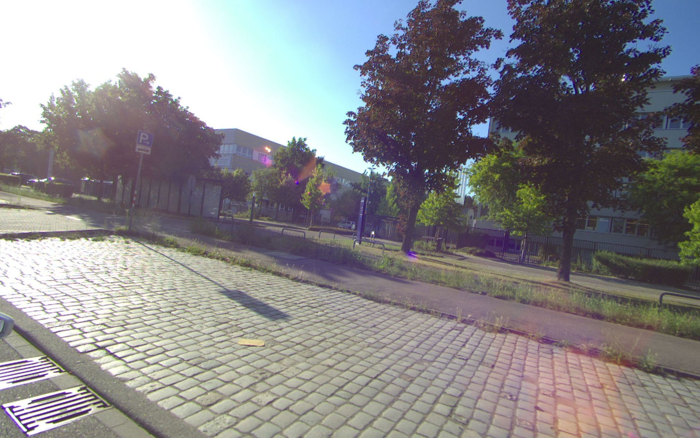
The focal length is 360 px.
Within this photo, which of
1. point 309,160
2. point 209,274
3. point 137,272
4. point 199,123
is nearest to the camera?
point 137,272

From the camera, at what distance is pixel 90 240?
385 inches

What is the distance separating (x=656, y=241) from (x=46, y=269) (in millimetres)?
48128

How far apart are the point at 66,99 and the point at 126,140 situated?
6.68 m

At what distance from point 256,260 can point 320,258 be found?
2.33 meters

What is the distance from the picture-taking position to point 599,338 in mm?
5826

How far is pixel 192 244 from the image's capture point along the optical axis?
9.99 meters

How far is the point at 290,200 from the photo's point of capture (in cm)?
5314

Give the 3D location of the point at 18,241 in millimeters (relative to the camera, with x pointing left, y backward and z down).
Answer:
(7663, -8283, 282)

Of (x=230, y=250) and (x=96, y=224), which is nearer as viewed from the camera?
(x=230, y=250)

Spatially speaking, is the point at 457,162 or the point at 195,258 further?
the point at 457,162

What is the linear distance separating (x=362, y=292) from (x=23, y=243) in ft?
24.2

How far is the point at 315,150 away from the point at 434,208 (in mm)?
36075

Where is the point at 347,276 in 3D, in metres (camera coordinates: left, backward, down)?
(0.09, -8.83, 1.14)

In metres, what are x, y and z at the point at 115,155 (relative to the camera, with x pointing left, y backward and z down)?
(17.25, -26.27, -5.17)

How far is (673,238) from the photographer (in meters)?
31.0

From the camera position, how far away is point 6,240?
813 centimetres

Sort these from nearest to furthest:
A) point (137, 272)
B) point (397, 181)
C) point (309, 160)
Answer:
point (137, 272), point (397, 181), point (309, 160)

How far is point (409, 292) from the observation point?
25.5 feet

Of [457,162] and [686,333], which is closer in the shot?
[686,333]

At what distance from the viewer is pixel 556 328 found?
613 centimetres

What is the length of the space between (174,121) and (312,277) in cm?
2005

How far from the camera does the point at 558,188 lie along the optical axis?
550 inches
